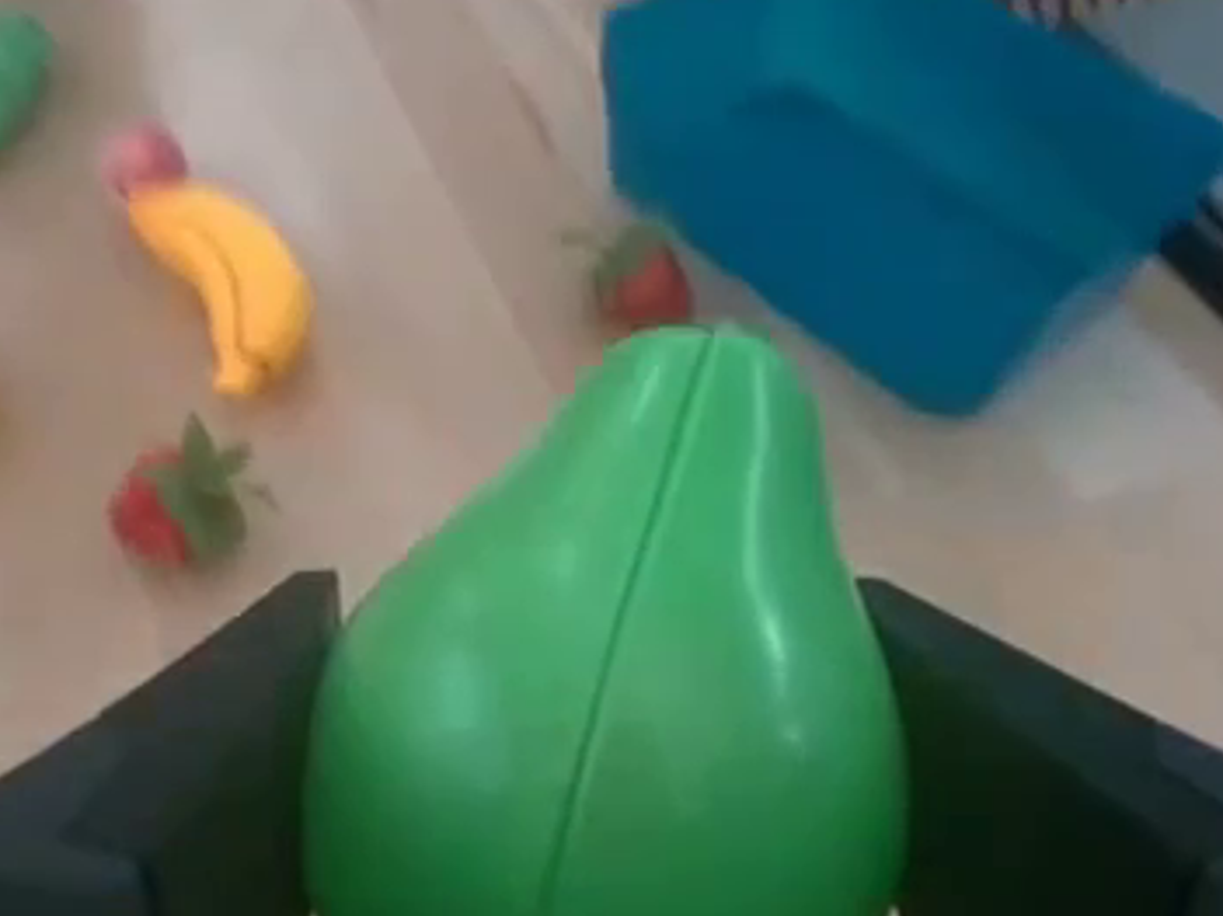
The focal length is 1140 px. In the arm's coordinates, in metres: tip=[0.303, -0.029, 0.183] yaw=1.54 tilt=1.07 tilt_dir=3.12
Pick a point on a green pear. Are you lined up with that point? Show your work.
Green pear: pixel (604, 771)
Spot straight below the gripper: (597, 651)
Offset right in the picture ≈ -0.002 m
Offset up in the picture ≈ -0.023 m
Picture right, in the arm's axes = (cos(yaw), sin(yaw)) = (cos(1.54), sin(1.54)) = (0.031, 1.000)
Picture up, in the arm's axes = (-sin(yaw), cos(yaw)) = (-1.000, 0.031)
Move = offset right · picture right + offset up · picture up = -0.002 · (0.031, 1.000) + (-0.023) · (-1.000, 0.031) = (0.023, -0.003) m
New position = tip + move = (0.303, -0.029) + (0.023, -0.003) = (0.326, -0.032) m
Distance to move = √(0.023² + (-0.003)²) = 0.023 m
Lined up (within 0.02 m)? 0.023 ≥ 0.02, so no
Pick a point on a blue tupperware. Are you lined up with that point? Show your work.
Blue tupperware: pixel (897, 151)
Spot straight below the gripper: (597, 651)
Offset right in the picture ≈ 0.155 m
Offset up in the picture ≈ 0.340 m
Picture right, in the arm's axes = (cos(yaw), sin(yaw)) = (cos(1.54), sin(1.54)) = (0.031, 1.000)
Picture up, in the arm's axes = (-sin(yaw), cos(yaw)) = (-1.000, 0.031)
Move = offset right · picture right + offset up · picture up = 0.155 · (0.031, 1.000) + 0.340 · (-1.000, 0.031) = (-0.335, 0.166) m
New position = tip + move = (0.303, -0.029) + (-0.335, 0.166) = (-0.032, 0.137) m
Distance to move = √((-0.335)² + 0.166²) = 0.374 m
Lined up (within 0.02 m)? 0.374 ≥ 0.02, so no
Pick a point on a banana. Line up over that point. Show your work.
Banana: pixel (217, 242)
Spot straight below the gripper: (597, 651)
Offset right in the picture ≈ -0.104 m
Offset up in the picture ≈ 0.248 m
Picture right, in the arm's axes = (cos(yaw), sin(yaw)) = (cos(1.54), sin(1.54)) = (0.031, 1.000)
Picture up, in the arm's axes = (-sin(yaw), cos(yaw)) = (-1.000, 0.031)
Move = offset right · picture right + offset up · picture up = -0.104 · (0.031, 1.000) + 0.248 · (-1.000, 0.031) = (-0.251, -0.096) m
New position = tip + move = (0.303, -0.029) + (-0.251, -0.096) = (0.052, -0.125) m
Distance to move = √((-0.251)² + (-0.096)²) = 0.269 m
Lined up to begin with (within 0.02 m)? 0.269 ≥ 0.02, so no
